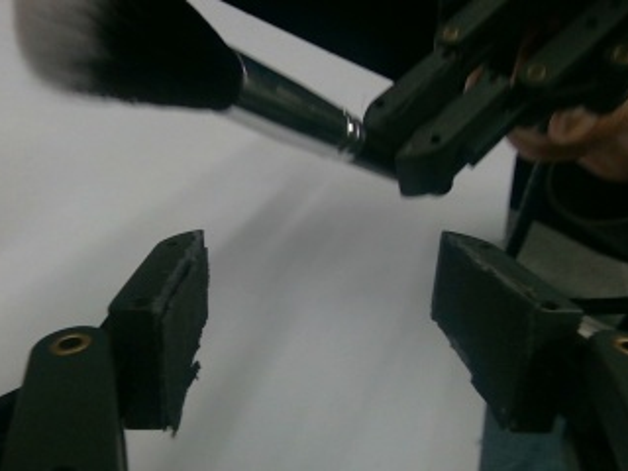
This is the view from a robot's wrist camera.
What's the camera-distance offset of the point at x=246, y=420 beyond the bristles @ x=122, y=50 in m? Leave out the unit.
=> 0.114
What's the camera-distance offset of the point at x=340, y=171 beyond the point at x=546, y=362 in m? Leave out the unit.
=> 0.273
What's the camera-distance offset of the point at x=46, y=136 beyond the point at x=38, y=322 in m? Leave out the unit.
=> 0.084
